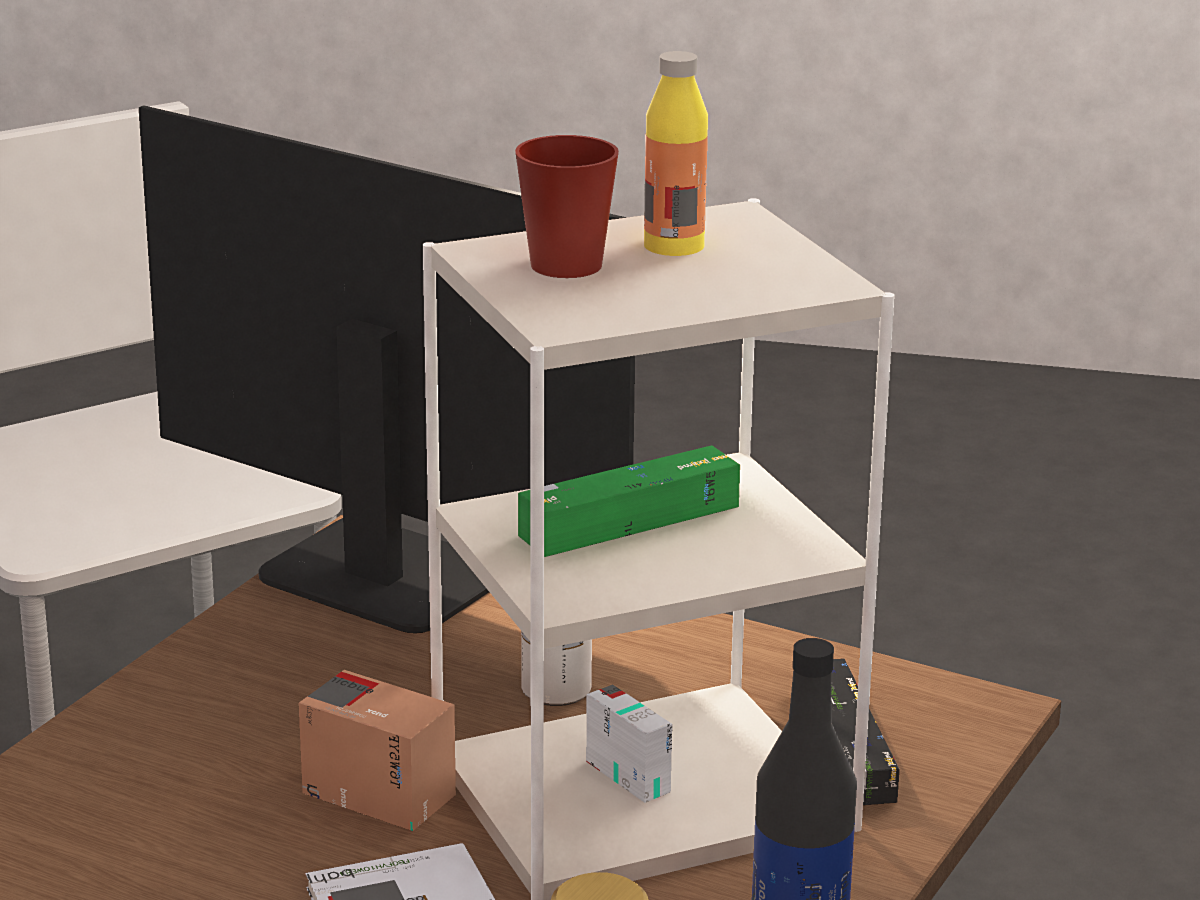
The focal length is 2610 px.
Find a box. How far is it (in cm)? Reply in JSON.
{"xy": [629, 743], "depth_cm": 225.4}
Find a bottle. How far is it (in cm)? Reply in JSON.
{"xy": [806, 794], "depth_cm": 194.6}
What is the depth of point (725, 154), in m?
4.717
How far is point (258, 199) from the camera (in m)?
2.584
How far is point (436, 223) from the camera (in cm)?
246.6
